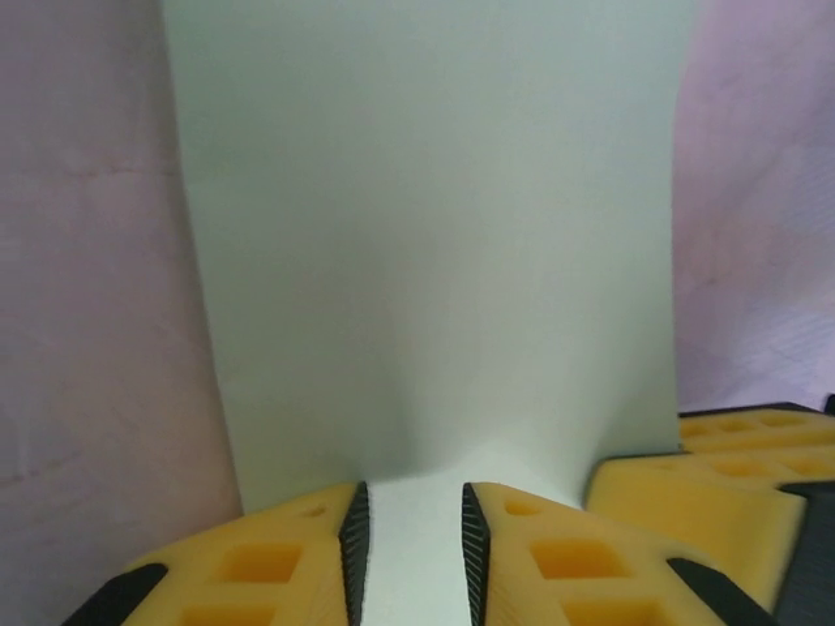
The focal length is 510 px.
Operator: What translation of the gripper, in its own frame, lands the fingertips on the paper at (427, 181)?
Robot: 0.002 m to the right / 0.056 m up / 0.011 m forward
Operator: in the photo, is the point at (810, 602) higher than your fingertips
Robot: no
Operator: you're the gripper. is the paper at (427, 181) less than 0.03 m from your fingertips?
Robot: no
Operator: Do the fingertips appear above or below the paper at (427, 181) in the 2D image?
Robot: below
